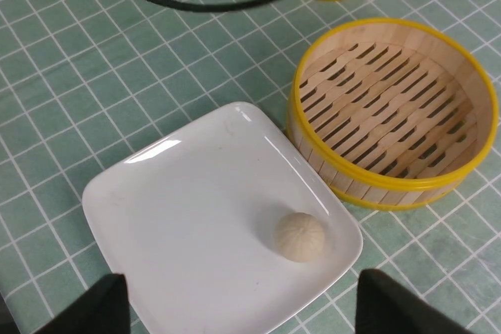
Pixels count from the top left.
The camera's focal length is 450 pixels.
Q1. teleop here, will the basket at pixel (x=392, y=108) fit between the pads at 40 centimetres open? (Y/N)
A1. Y

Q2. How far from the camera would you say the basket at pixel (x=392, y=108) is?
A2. Around 55.0 centimetres

